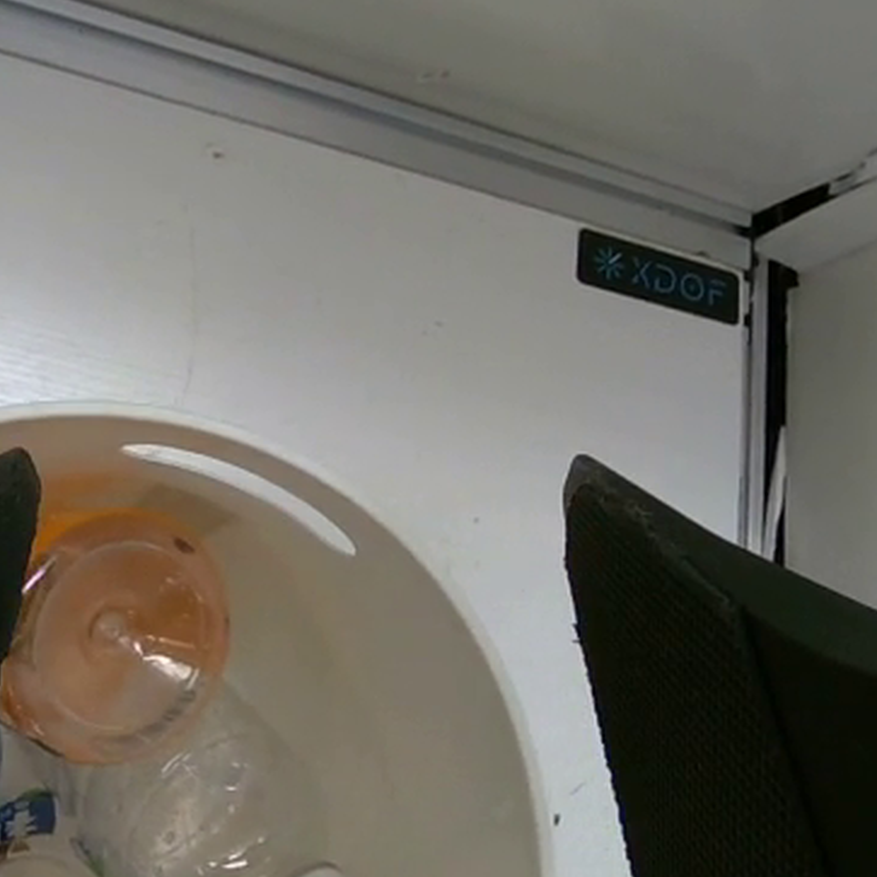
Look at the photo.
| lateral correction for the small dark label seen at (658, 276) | right 8 inches |
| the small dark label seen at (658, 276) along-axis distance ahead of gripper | 12 inches |
